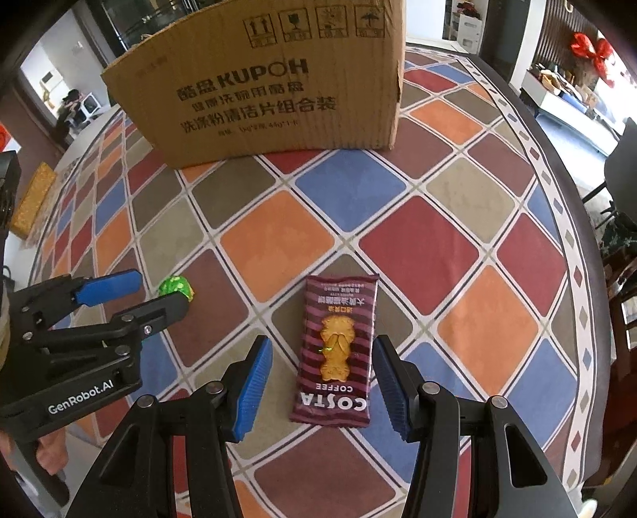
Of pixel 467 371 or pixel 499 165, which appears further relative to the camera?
pixel 499 165

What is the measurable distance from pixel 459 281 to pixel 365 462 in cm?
12.9

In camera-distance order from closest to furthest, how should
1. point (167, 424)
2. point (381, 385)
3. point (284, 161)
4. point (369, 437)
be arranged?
point (167, 424), point (381, 385), point (369, 437), point (284, 161)

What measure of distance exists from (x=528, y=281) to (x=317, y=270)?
0.160 meters

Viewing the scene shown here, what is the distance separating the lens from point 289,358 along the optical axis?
5.62 inches

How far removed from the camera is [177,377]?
145mm

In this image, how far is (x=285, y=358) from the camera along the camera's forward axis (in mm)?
143

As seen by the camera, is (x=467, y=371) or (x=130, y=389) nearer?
(x=130, y=389)

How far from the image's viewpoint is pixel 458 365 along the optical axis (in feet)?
0.418

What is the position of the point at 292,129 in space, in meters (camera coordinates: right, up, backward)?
(-0.023, 0.116, -0.171)

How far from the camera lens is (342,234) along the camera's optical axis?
0.166m

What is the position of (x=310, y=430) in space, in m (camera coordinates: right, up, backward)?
(-0.007, -0.093, -0.126)

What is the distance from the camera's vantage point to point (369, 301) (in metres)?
0.139

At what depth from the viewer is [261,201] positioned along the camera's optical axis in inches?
7.29

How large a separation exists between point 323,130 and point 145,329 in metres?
0.184

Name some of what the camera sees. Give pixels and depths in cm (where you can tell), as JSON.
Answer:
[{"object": "checkered cloth", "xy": [417, 247], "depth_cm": 15.7}, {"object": "lollipop", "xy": [175, 287]}, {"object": "yellow packet", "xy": [32, 199]}, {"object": "maroon Costa Coffee biscuit packet", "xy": [336, 353], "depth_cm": 13.2}]

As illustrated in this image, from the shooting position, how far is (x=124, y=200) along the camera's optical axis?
22.3 cm
